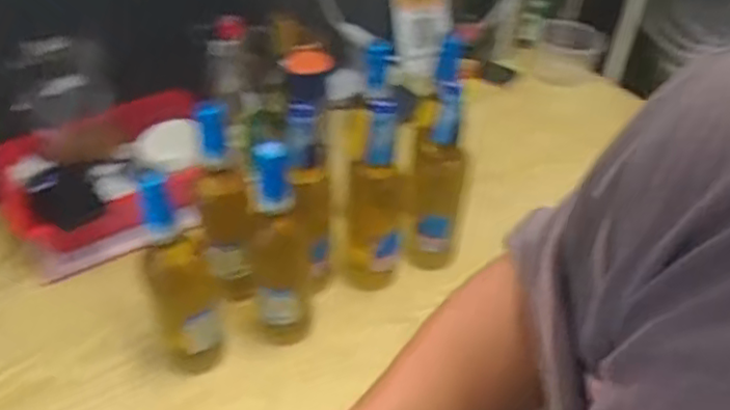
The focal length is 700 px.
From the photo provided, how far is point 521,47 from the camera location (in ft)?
4.610

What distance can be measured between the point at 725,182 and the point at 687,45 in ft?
4.412

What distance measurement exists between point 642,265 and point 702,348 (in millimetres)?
36

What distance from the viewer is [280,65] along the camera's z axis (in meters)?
1.044

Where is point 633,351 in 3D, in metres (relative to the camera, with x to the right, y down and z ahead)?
(0.097, 0.053, 0.254)

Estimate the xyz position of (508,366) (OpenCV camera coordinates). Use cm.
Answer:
(8.4, 9.5, 41.0)

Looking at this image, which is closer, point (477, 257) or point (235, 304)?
point (235, 304)

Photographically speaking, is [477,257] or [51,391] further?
[477,257]

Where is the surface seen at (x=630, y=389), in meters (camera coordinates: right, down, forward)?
(0.098, 0.068, 0.258)

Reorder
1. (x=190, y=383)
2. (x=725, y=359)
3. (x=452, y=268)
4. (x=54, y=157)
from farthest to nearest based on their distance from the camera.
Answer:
(x=54, y=157) → (x=452, y=268) → (x=190, y=383) → (x=725, y=359)

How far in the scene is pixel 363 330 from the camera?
0.888m

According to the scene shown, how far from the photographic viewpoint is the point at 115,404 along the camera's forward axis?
2.522 feet

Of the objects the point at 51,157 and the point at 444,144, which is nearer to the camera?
the point at 444,144

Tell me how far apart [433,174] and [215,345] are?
13.34 inches

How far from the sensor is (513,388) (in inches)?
16.57

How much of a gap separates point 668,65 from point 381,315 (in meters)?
0.907

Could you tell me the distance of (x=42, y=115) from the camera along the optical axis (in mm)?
1049

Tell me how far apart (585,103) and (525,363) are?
1.035 m

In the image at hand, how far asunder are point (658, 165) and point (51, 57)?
3.144 feet

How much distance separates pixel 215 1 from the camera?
105.0 cm

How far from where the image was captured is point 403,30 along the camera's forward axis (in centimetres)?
135.8

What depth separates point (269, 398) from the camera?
0.800 metres

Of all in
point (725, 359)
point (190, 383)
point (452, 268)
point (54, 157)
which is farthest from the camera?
point (54, 157)
